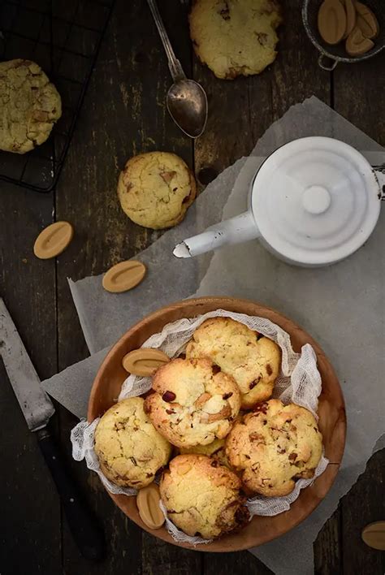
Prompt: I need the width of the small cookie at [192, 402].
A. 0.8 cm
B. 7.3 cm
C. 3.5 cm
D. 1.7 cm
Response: B

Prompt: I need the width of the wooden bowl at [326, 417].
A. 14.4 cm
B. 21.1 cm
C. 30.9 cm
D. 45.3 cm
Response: B

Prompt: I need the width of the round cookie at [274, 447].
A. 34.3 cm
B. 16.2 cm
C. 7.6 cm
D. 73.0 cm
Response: C

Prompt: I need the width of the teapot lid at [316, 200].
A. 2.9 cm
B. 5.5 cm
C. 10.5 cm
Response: C

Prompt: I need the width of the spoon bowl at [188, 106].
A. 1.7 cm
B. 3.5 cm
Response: B

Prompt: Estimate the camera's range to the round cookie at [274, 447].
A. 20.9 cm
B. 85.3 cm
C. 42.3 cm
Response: B

